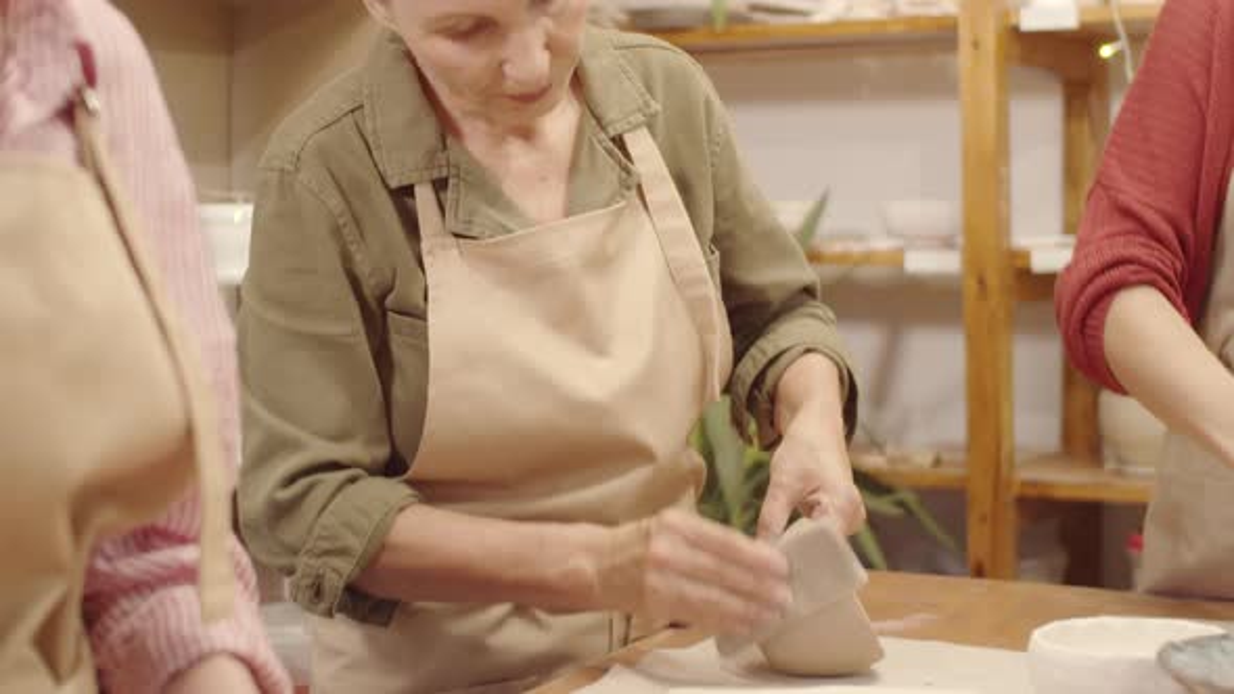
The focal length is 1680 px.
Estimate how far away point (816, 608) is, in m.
1.389
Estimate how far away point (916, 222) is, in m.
3.518
